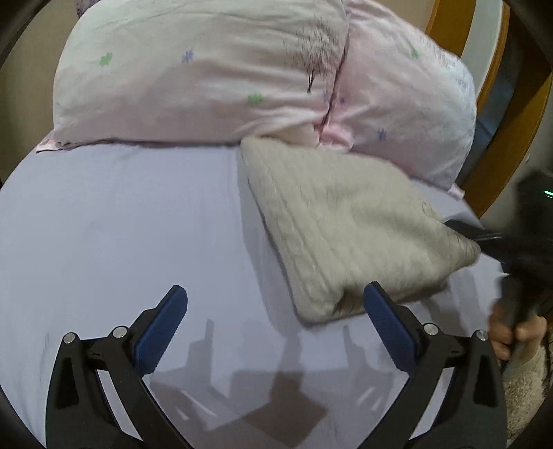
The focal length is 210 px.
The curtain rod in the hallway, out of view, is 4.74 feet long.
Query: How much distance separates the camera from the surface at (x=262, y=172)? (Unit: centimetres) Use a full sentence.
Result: The surface at (x=262, y=172) lies at roughly 20.5 cm from the camera.
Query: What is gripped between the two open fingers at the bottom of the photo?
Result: Nothing is gripped between those two fingers.
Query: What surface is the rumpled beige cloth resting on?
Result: The bed's lilac sheet
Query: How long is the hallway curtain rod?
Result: The hallway curtain rod is 4.74 feet long.
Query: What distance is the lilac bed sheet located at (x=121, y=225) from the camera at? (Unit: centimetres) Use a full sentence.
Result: The lilac bed sheet located at (x=121, y=225) sits 16.5 cm from the camera.
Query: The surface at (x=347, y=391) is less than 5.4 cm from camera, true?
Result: No
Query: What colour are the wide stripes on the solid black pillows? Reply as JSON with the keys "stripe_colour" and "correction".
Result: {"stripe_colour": null, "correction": "The pillows are not solid black with stripes; they are whitish with small scattered prints."}
